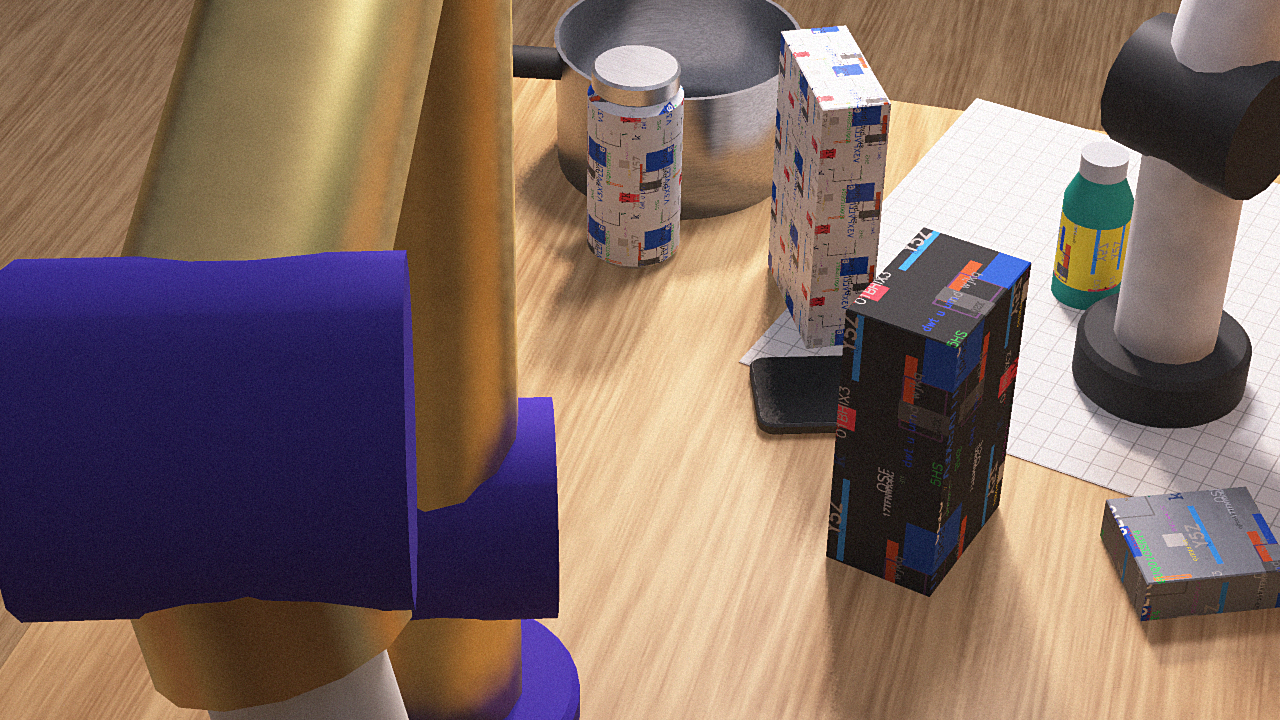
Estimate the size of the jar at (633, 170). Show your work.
Actual size: about 14.6 cm
Endpoints: (631, 268), (637, 45)
Size in pixels = sqrt((637 - 631)^2 + (268 - 45)^2) = 223 px
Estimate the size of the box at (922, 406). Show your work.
Actual size: about 19.6 cm
Endpoints: (899, 584), (945, 234)
Size in pixels = sqrt((945 - 899)^2 + (584 - 234)^2) = 353 px
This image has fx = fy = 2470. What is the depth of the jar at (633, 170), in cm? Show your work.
Distance from the camera = focal length * actual size / size in pixels = 2470 * 14.6 / 223 = 161.7 cm
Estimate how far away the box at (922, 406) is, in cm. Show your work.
Distance from the camera = focal length * actual size / size in pixels = 2470 * 19.6 / 353 = 137.1 cm
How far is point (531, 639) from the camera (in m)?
1.288
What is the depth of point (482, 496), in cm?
114.2
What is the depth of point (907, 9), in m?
3.752
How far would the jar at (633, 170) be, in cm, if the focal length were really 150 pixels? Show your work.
Distance from the camera = focal length * actual size / size in pixels = 150 * 14.6 / 223 = 9.8 cm
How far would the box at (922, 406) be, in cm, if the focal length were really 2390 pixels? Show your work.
Distance from the camera = focal length * actual size / size in pixels = 2390 * 19.6 / 353 = 132.7 cm
